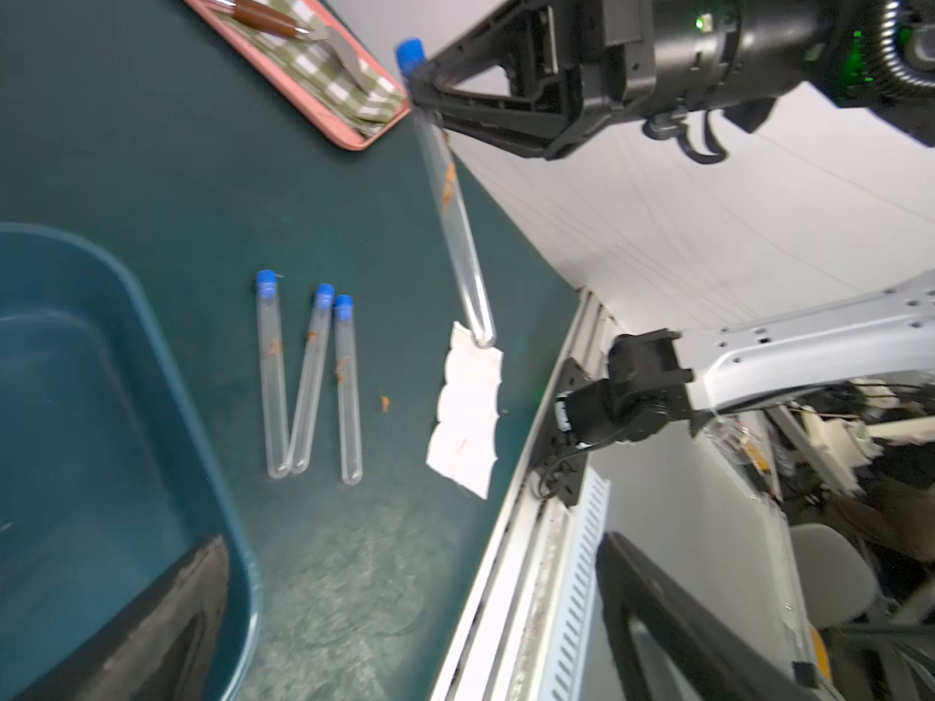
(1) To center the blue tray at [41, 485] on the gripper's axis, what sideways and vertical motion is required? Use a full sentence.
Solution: To line the gripper up with the blue tray at [41, 485] in its own frame, it should move 195 mm to the left and 71 mm down.
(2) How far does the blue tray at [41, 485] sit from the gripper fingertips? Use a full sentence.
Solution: The straight-line distance between the gripper tips and the blue tray at [41, 485] is 226 mm.
